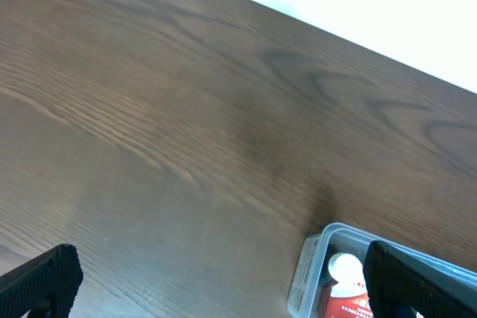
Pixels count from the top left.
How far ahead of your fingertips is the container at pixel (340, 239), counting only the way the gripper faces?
7.8in

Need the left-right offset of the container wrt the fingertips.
right: 5.8in

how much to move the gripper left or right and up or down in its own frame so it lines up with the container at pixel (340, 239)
right: 5.8in, down: 6.8in

